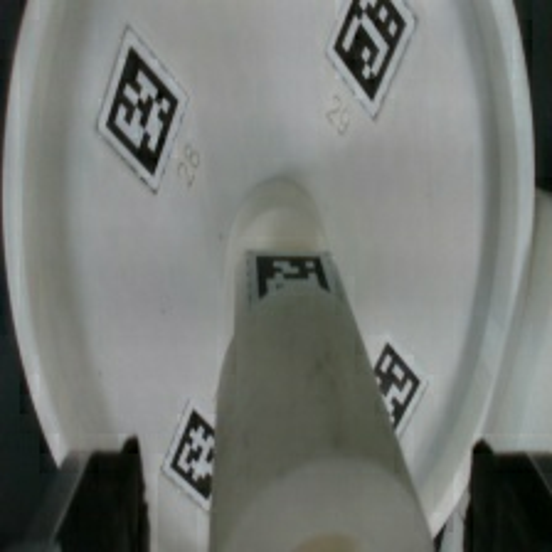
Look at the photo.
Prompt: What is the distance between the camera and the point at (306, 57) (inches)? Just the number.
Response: 5.9

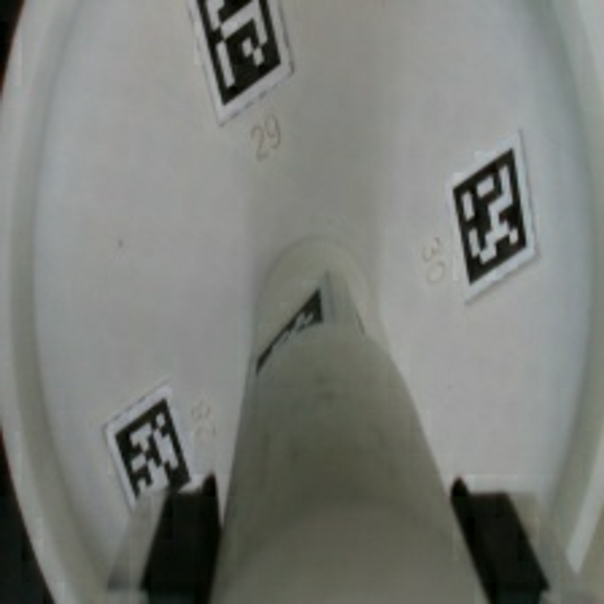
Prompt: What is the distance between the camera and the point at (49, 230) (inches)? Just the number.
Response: 5.5

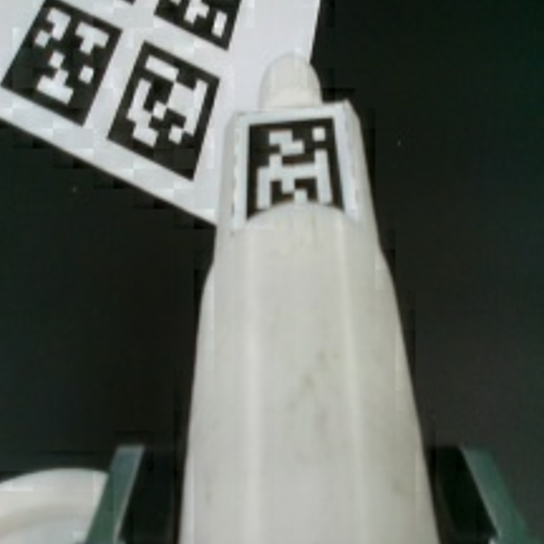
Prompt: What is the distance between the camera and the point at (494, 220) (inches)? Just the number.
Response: 8.8

